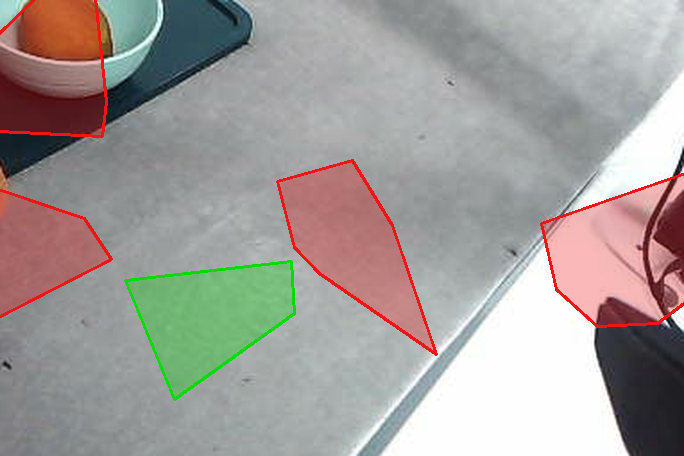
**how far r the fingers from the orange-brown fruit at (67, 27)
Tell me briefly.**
0.43 m, roughly.

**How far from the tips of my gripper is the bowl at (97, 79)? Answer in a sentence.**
That's about 0.41 m.

